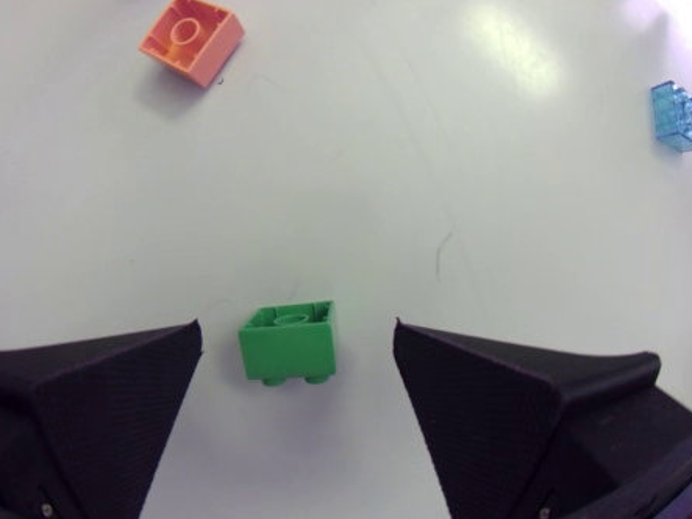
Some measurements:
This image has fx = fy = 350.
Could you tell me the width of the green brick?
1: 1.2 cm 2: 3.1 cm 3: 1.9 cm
2
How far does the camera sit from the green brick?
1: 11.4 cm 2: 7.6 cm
1
